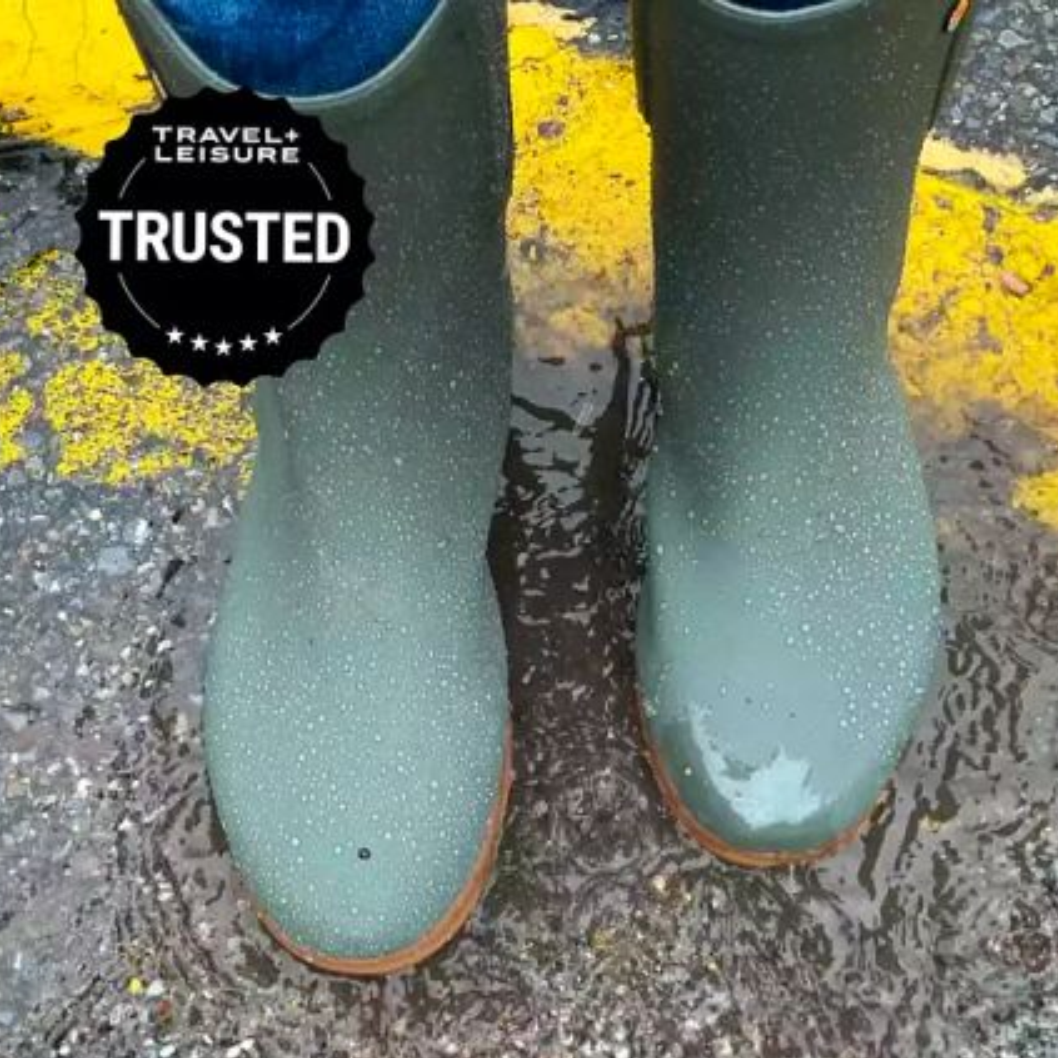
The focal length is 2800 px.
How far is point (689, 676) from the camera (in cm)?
105.2
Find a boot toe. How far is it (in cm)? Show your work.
Pixel: (361, 856)
Endpoints: (228, 841), (486, 871)
Apparent size = √((486 - 228)² + (871 - 841)²) = 260 px
Real size ≈ 9.5 cm
Depth = focal length · real size / apparent size = 2800 · 9.5 / 260 = 102.3 cm
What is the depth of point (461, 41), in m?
0.915
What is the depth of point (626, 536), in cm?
115.1
